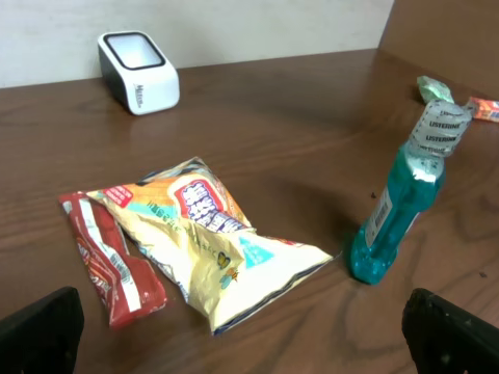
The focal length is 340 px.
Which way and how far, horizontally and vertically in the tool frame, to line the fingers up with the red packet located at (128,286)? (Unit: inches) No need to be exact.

Aligning the claw with the red packet located at (128,286) in the gripper frame takes 3in left and 4in down.

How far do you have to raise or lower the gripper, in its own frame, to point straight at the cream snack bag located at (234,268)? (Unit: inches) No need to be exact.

For the arm to point straight at the cream snack bag located at (234,268), its up/down shift in the gripper's own frame is 3in down.

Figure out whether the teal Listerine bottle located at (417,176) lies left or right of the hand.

Easy: right.

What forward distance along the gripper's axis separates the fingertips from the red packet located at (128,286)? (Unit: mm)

Something like 126mm.

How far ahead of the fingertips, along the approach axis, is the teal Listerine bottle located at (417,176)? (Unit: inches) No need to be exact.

The teal Listerine bottle located at (417,176) is 6in ahead.

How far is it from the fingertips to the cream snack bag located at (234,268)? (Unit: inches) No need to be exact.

The cream snack bag located at (234,268) is 6in away.

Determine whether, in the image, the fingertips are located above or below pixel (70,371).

The fingertips appear above pixel (70,371) in the image.

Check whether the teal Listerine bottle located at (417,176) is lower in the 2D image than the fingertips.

No.

